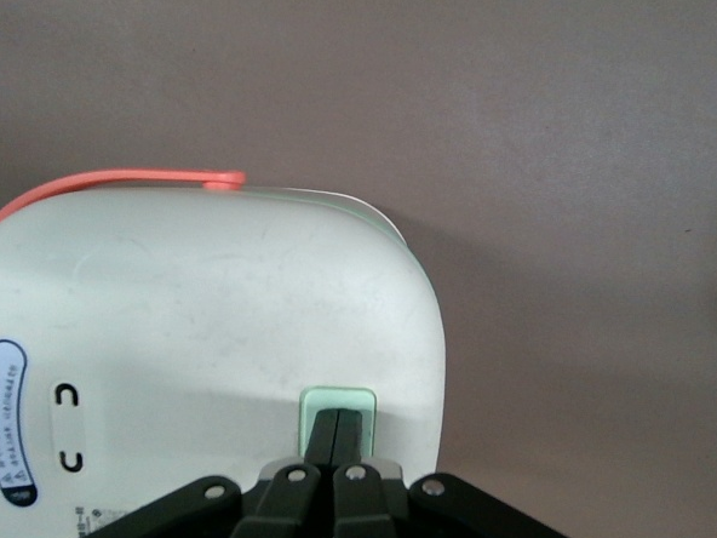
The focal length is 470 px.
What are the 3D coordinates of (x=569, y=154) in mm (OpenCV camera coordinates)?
(144, -78, 311)

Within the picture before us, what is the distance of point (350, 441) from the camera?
5.10 inches

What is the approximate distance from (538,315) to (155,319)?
0.880 ft

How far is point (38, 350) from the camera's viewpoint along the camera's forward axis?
0.516 ft

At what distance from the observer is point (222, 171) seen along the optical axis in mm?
325

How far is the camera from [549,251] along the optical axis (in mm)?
325

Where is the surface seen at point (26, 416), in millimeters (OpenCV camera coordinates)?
(-114, 51, 163)

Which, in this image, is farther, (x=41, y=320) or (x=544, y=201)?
(x=544, y=201)

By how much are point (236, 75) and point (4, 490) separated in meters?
0.256

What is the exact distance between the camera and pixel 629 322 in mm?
333

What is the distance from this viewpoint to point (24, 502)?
0.171 m

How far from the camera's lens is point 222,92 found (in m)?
0.314

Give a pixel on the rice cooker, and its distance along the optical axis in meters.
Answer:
(211,336), 0.153 meters

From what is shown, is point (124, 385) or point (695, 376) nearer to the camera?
point (124, 385)

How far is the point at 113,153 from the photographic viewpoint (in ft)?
1.070

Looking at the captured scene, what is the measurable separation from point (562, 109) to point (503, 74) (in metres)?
0.046

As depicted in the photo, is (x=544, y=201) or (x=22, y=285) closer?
(x=22, y=285)

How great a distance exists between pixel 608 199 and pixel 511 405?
0.165m
